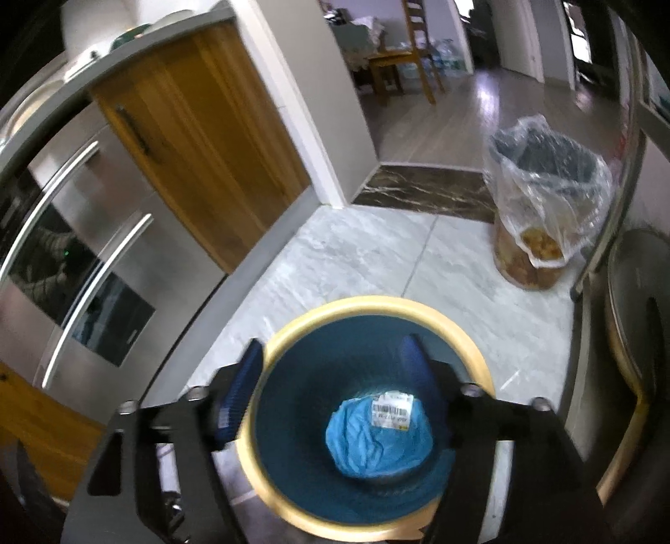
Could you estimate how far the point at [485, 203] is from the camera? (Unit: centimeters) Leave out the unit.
67.1
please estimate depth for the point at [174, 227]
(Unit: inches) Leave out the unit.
20.4
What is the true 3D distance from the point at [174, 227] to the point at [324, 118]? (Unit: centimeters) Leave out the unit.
52.6
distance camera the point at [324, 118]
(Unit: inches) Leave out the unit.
26.6
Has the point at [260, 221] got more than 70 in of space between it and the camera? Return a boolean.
False
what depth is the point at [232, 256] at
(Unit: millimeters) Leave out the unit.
679
